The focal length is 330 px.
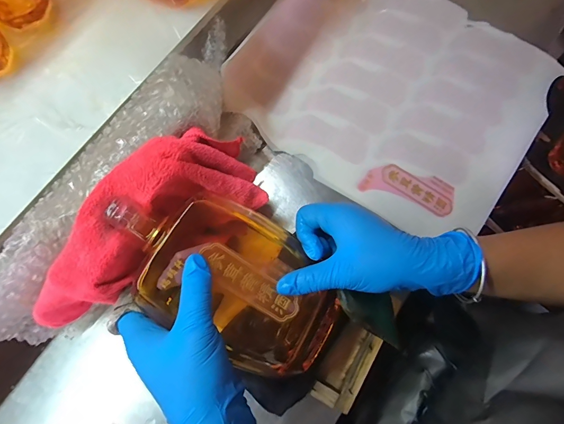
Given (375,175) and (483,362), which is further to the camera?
(375,175)

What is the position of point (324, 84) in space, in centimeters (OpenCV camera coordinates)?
(5.5, -16.1, 41.3)

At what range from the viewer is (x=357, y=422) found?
0.366 meters

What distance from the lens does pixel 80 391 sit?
13.78 inches

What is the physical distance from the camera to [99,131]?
0.939 feet

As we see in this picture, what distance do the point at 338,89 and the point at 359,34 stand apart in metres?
0.089

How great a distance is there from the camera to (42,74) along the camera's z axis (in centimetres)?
30.0

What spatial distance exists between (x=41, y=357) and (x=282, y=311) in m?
0.293

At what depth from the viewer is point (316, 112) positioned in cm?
40.5

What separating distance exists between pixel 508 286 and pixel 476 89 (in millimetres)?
269

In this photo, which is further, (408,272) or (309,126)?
(309,126)

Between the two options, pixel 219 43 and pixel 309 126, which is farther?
pixel 309 126

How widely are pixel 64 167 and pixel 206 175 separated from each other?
120 mm

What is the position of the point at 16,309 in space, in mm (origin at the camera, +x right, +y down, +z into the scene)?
(-213, 78, 271)

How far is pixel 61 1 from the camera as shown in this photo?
319 millimetres

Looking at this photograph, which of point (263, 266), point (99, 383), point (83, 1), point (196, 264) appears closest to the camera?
point (196, 264)

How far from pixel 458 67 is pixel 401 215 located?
21.9 cm

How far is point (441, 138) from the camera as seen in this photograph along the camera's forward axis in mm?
390

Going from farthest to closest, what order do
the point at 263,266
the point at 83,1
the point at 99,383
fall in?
the point at 99,383, the point at 83,1, the point at 263,266

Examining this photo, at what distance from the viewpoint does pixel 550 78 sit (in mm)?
414

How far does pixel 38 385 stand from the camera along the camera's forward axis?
0.356m

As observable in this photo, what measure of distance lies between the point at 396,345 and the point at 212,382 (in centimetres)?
15.0

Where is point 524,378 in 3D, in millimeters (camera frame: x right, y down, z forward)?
(163, 112, 215)
